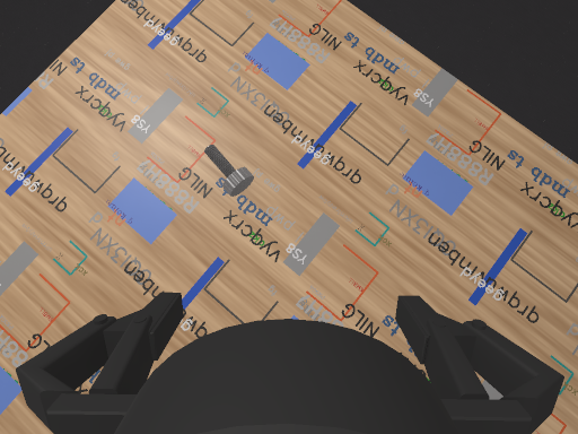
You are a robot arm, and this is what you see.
How much distance separates the camera from the spot at (110, 179) (cm)?
28.4 centimeters
Let me know the depth of the spot at (206, 214). Give it in cm.
27.8 centimeters
How far does the camera sit from the spot at (20, 283) (cm)?
27.0 centimeters
Less than 10 centimeters from the camera: is that where the bolt at (235, 178) is? (yes/no)
no
